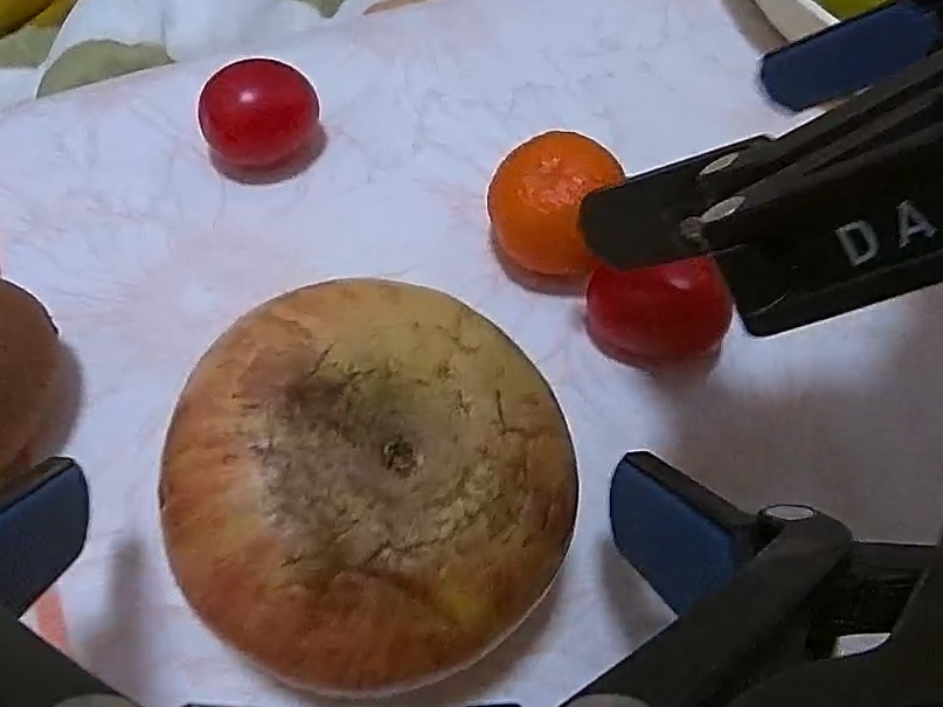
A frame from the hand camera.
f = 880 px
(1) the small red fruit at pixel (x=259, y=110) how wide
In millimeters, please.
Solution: 33 mm.
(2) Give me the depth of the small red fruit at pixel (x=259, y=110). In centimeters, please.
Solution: 23.2 cm.
